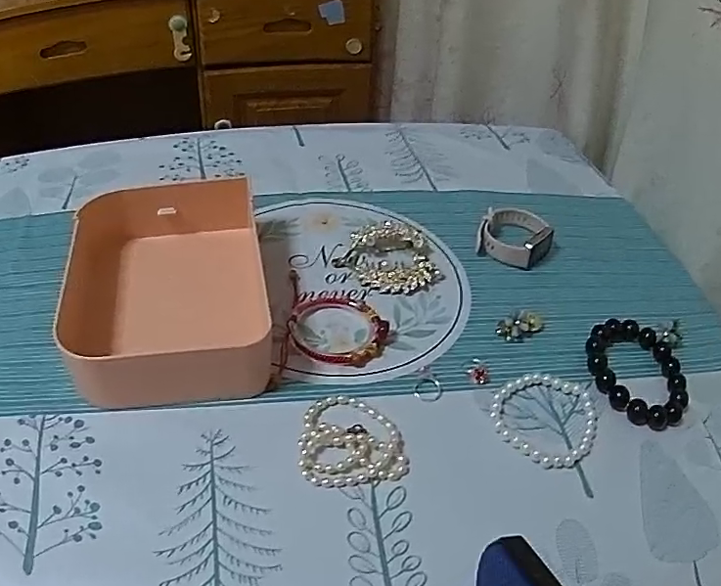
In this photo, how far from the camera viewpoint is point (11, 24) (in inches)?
35.08

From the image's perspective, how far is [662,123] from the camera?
1.680ft

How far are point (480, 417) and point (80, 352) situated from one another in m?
0.251

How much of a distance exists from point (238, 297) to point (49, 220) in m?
0.206

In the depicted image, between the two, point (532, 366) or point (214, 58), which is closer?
point (532, 366)

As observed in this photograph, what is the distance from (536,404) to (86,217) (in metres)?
0.341

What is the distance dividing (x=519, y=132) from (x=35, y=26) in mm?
847

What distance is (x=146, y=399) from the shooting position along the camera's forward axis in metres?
0.333

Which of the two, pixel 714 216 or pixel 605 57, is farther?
pixel 605 57

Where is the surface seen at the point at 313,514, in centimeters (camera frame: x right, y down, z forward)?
(-2.2, 11.4, 29.7)

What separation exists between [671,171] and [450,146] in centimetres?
23.3

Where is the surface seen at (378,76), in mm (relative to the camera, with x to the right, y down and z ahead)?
(51, -434, 1165)

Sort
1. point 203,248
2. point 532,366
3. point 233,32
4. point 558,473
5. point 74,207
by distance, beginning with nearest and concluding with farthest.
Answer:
point 558,473, point 532,366, point 203,248, point 74,207, point 233,32

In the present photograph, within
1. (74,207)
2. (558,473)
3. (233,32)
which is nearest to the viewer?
(558,473)

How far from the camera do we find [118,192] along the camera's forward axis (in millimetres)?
428

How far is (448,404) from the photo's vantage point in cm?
36.3

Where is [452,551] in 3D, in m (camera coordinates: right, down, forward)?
(0.052, 0.130, 0.289)

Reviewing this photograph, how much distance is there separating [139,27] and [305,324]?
0.840 meters

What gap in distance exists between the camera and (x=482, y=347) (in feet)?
1.322

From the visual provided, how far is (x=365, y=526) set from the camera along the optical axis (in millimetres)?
295

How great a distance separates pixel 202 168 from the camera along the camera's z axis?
55.2 centimetres

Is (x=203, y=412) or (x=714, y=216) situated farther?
(x=714, y=216)

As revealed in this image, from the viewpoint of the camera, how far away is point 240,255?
450 millimetres
